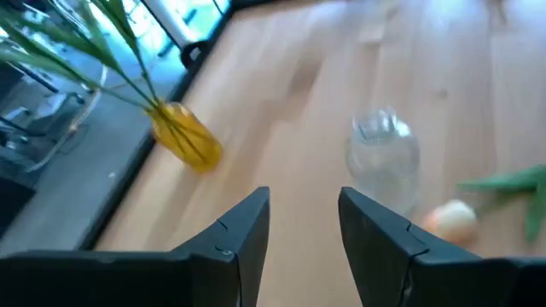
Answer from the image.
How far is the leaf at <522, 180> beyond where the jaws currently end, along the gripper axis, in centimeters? approximately 15.6 centimeters
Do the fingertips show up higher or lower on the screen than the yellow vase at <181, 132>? lower
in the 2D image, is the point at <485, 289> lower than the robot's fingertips yes
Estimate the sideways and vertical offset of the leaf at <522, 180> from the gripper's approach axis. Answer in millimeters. 239 millimeters right, 61 millimeters down
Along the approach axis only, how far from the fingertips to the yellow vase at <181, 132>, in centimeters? approximately 28.0 centimeters
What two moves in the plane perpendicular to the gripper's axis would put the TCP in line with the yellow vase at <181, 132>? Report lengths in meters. 0.143 meters left, 0.045 meters down
